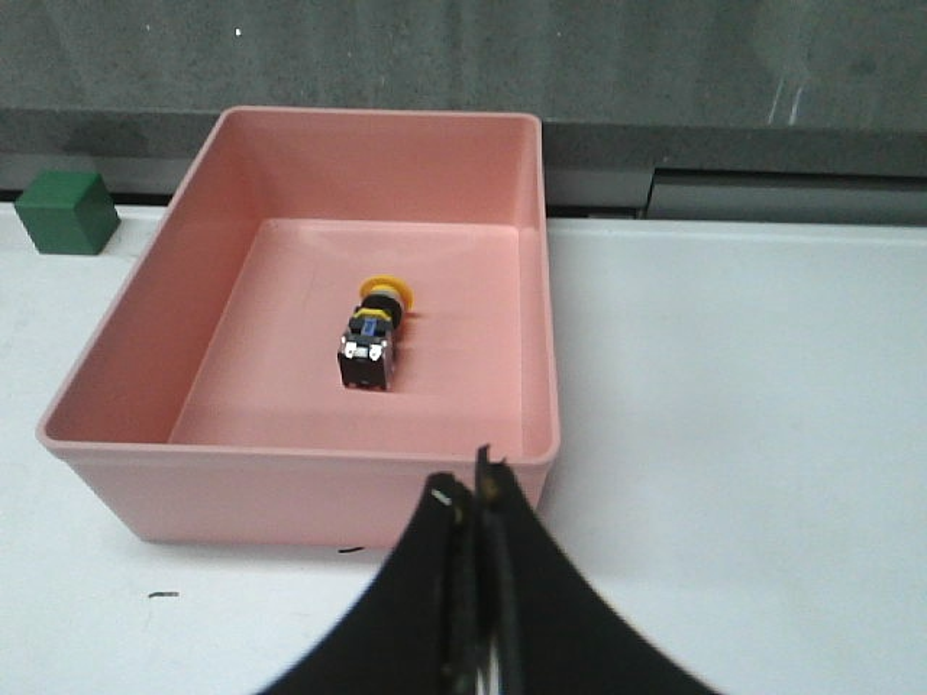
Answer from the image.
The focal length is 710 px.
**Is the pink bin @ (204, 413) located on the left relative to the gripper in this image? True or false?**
True

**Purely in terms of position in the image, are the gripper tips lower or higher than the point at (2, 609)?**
Higher

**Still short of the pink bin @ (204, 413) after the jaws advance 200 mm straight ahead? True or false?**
True

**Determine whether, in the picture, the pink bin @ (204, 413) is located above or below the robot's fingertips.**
Above

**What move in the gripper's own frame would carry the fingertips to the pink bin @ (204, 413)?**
Left by 167 mm, then down by 138 mm, then forward by 309 mm

